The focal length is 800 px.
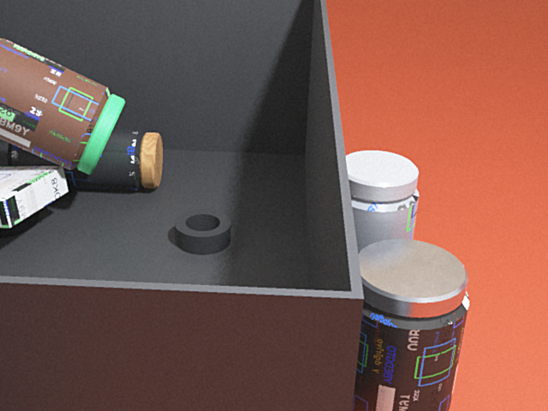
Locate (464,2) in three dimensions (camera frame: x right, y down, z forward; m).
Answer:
(0.374, -0.397, 1.580)

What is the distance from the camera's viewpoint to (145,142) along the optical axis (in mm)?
799

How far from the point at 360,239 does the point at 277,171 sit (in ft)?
1.059

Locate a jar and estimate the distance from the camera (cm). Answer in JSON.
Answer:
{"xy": [409, 326], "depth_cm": 49.2}

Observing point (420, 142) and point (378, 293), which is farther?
point (420, 142)

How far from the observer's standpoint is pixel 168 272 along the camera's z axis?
695 mm

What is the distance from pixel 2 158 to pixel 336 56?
572mm

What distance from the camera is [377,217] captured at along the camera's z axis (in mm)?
557

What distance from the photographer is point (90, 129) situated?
2.315 ft

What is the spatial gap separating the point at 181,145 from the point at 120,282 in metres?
0.632

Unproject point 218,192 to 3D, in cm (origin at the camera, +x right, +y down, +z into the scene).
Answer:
(-5.7, -1.4, 83.2)

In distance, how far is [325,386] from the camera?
0.313 m

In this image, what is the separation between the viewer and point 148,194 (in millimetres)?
821

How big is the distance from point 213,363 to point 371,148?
0.668 m

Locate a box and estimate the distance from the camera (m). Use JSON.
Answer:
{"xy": [1, 197], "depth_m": 0.671}

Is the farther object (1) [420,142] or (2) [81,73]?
(1) [420,142]

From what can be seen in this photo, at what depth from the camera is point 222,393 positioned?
1.036 ft

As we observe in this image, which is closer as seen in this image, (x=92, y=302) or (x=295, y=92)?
(x=92, y=302)

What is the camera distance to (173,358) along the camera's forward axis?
0.308 m
